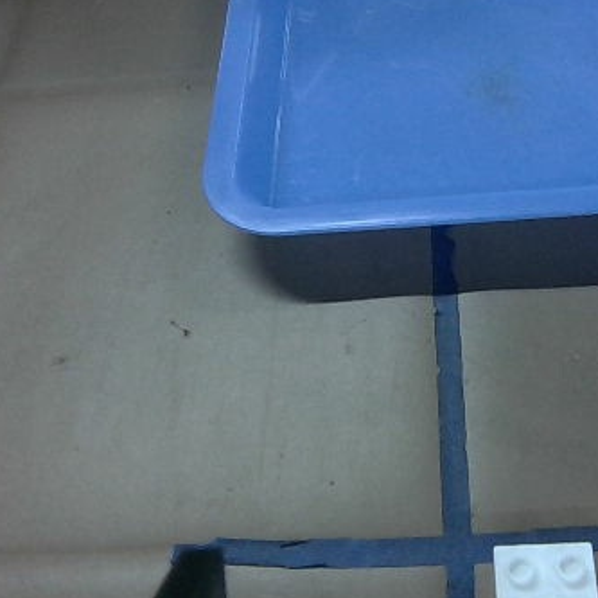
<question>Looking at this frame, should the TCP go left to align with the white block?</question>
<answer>no</answer>
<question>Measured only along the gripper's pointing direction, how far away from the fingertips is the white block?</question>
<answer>99 mm</answer>
